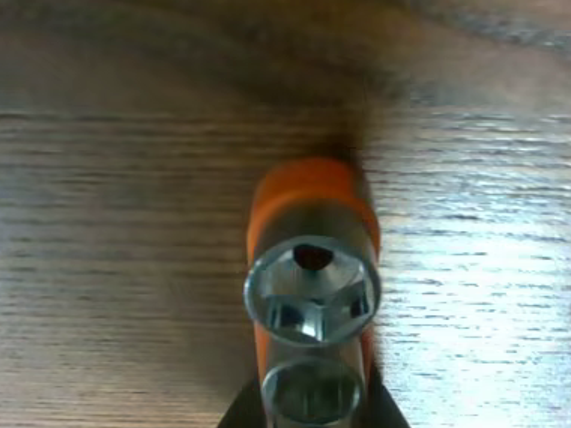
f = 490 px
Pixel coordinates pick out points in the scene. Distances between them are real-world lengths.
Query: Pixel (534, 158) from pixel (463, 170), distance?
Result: about 10 mm
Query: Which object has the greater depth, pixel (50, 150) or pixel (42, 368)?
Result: pixel (42, 368)
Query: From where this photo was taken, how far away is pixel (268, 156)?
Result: about 72 mm
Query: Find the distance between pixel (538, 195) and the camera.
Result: about 72 mm
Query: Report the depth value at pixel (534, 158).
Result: about 70 mm
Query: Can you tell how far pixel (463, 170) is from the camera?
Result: about 71 mm
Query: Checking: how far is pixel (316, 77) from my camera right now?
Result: about 66 mm
